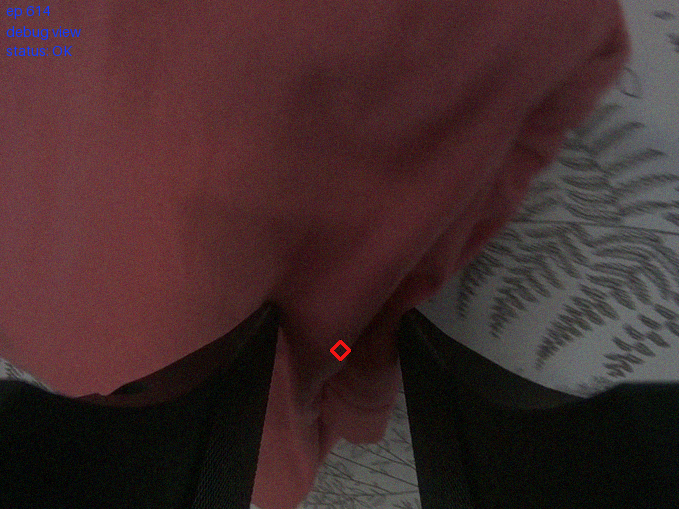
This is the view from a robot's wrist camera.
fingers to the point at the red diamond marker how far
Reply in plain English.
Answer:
Distance from the fingertips to the point at the red diamond marker: 0.7 inches.
